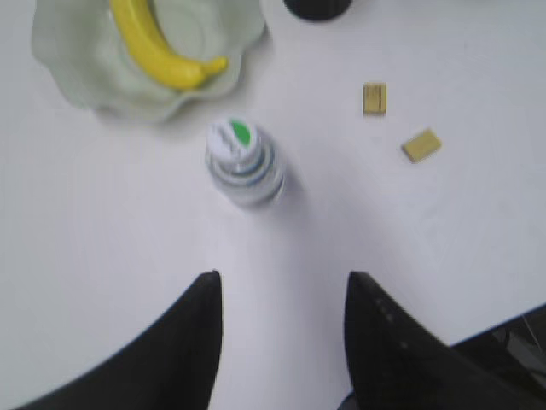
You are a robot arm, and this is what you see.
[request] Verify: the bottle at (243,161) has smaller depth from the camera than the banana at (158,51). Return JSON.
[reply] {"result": true}
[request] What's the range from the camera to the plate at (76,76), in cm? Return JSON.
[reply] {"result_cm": 39.2}
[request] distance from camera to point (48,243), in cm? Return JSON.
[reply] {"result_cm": 40.6}
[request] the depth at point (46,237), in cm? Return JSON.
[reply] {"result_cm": 40.7}
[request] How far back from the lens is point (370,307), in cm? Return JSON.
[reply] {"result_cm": 9.5}
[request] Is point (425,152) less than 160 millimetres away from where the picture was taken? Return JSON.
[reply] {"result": false}
